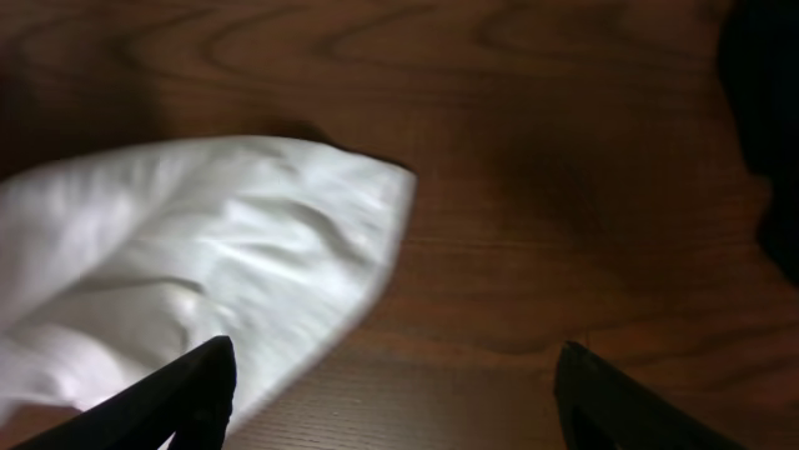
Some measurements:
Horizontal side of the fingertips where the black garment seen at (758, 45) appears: right
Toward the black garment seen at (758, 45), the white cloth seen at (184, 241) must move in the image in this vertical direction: up.
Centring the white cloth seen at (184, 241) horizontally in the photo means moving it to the right.
